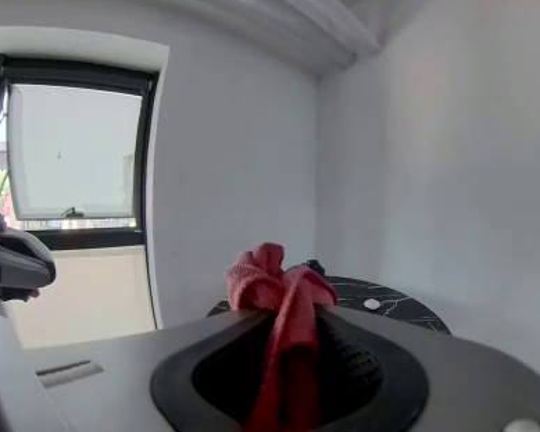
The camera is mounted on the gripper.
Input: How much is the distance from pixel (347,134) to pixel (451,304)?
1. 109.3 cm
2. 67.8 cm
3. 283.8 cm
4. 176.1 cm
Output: 1.
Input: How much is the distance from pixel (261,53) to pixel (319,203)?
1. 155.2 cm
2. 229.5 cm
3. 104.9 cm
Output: 3.
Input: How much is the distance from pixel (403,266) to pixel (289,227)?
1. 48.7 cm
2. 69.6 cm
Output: 2.
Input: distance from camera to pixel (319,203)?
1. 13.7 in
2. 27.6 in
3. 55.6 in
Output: 3.
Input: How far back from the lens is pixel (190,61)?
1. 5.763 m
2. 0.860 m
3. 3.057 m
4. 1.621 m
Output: 2.
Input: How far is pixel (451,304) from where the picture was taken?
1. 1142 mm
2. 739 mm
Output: 2.
